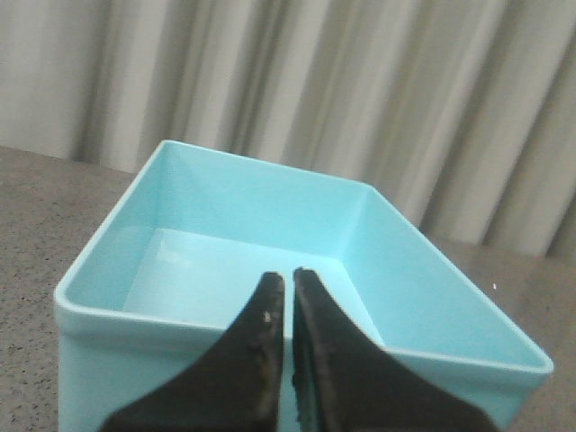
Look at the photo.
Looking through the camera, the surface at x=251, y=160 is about 46 cm away.
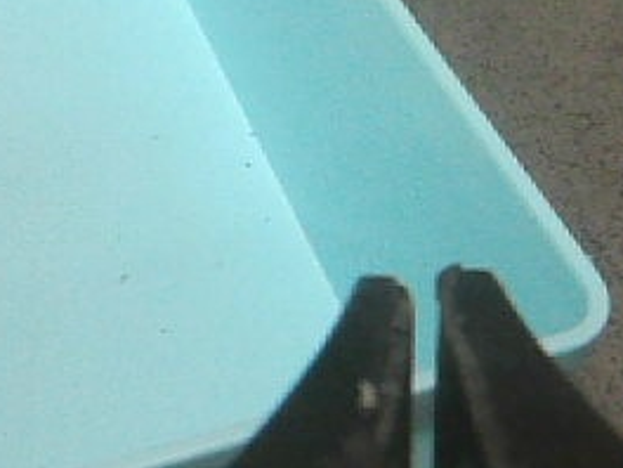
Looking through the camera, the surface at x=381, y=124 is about 30 cm away.
